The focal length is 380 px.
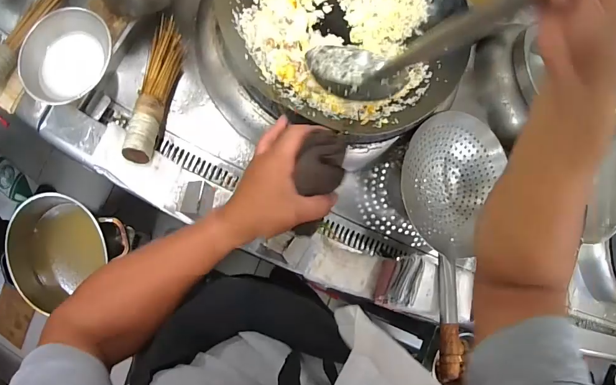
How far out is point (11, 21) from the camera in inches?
22.69

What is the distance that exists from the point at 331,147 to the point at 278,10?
33.8 cm

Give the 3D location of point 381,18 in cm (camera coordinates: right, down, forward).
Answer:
(13.3, -31.8, 64.1)

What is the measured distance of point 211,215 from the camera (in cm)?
39.5

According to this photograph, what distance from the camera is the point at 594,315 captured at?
2.874 ft

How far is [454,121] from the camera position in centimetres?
70.5

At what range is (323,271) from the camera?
0.64 metres

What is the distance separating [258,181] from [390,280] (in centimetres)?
34.7

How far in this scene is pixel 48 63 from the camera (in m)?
0.52

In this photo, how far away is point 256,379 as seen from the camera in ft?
0.88

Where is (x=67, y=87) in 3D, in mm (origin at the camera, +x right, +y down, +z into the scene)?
(-413, -160, 539)

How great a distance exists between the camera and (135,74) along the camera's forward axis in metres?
0.66

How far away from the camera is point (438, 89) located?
585 millimetres

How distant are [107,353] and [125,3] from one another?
57.5 cm

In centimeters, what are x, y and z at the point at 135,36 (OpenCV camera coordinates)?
(-34.9, -29.3, 65.6)
